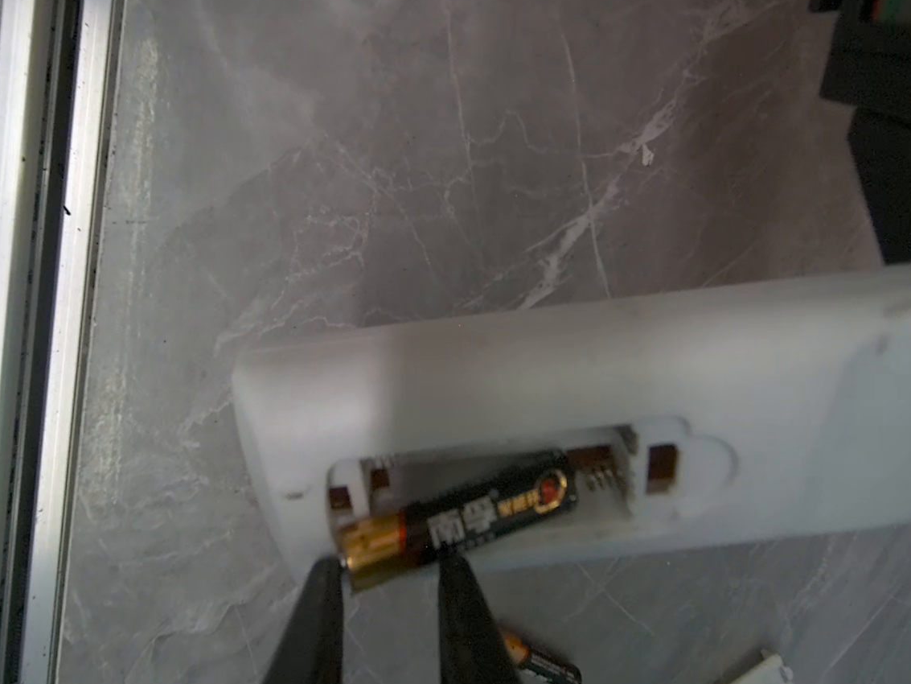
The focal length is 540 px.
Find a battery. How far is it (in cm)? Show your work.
Pixel: (395, 543)
Edges: (342, 562), (572, 474)
Apparent span = sqrt((572 - 342)^2 + (562 - 474)^2) = 246 px
Actual span: about 4.3 cm
Distance from the camera = focal length * actual span / apparent span = 540 * 4.3 / 246 = 9.4 cm
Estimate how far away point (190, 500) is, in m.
0.185
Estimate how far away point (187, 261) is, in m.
0.178
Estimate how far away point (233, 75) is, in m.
0.178
